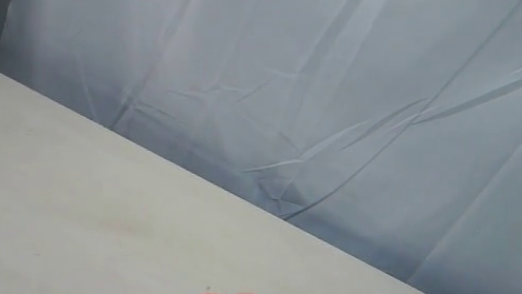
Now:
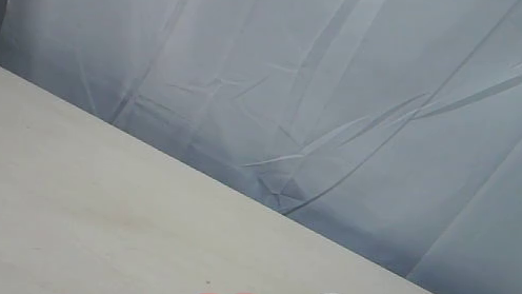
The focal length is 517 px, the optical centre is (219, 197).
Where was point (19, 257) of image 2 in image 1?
[19, 263]
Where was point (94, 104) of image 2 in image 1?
[94, 110]
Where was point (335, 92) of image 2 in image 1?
[334, 97]
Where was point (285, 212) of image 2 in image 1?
[286, 217]
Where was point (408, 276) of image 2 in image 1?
[410, 281]
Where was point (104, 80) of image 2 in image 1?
[104, 86]
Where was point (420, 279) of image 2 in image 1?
[421, 284]
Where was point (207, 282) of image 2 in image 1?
[208, 288]
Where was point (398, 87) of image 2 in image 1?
[397, 92]
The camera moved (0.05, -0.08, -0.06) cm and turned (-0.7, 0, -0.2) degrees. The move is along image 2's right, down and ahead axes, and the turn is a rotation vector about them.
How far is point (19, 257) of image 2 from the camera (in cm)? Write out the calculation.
In image 1: (19, 263)
Lens distortion: small
Without the rotation = (19, 263) rotated by (0.7, 0, 0.2) degrees = (19, 256)
Parallax in y = 256 - 257 = -1 px, too small to triangulate
Depth by eye ≈ 39.3 cm
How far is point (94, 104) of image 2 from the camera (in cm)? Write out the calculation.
In image 1: (94, 110)
Lens distortion: small
Without the rotation = (94, 110) rotated by (0.7, 0, 0.2) degrees = (94, 103)
Parallax in y = 103 - 104 = -1 px, too small to triangulate
Depth by eye ≈ 72.6 cm
